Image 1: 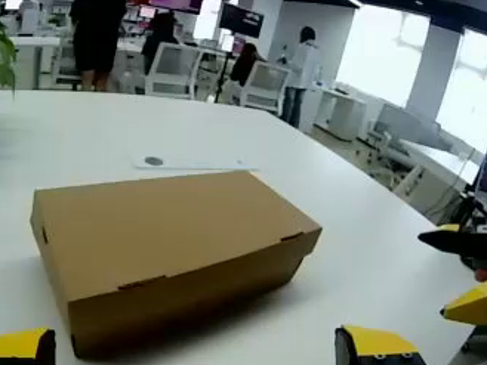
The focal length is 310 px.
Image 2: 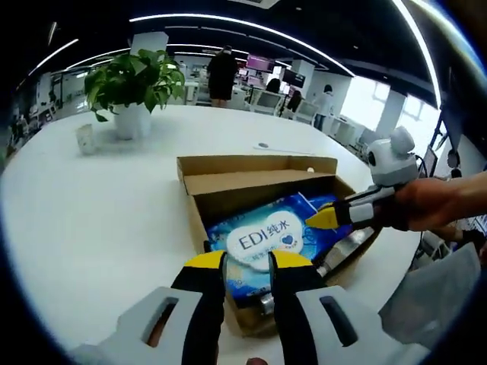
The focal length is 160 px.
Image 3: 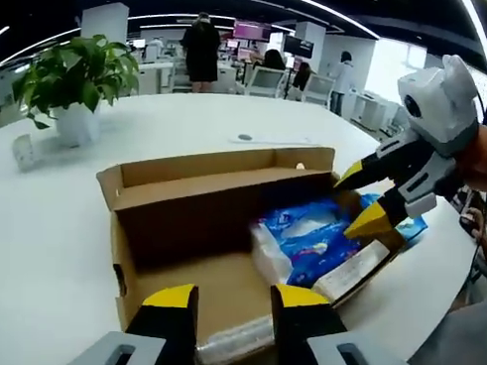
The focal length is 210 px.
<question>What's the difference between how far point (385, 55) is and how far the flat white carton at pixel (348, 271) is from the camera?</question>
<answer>3.62 m</answer>
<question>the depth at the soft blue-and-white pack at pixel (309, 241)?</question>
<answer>0.22 m</answer>
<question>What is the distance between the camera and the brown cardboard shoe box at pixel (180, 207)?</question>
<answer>0.21 m</answer>
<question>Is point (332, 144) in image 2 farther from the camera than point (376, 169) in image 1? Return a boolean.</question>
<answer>false</answer>
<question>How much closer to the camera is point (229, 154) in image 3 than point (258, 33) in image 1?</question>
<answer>3.57 m</answer>
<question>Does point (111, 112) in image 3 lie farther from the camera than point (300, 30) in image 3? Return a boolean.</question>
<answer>false</answer>
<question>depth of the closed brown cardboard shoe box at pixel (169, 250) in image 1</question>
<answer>0.26 m</answer>
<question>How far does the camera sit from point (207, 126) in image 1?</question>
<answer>0.95 m</answer>
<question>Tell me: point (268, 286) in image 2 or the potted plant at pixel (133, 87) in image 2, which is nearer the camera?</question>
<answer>point (268, 286) in image 2</answer>
